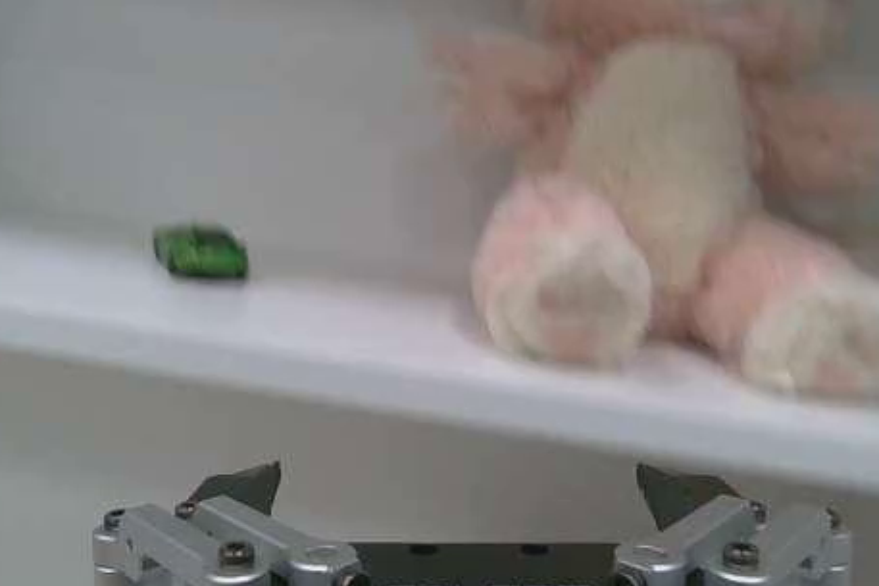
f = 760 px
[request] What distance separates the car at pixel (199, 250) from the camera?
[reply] 37.8 cm, roughly.
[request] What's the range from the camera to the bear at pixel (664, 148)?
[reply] Somewhere near 36.9 cm.
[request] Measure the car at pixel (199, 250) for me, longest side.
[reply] It measures roughly 4.9 cm.
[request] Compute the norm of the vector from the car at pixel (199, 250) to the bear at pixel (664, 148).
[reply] Roughly 23.7 cm in a straight line.
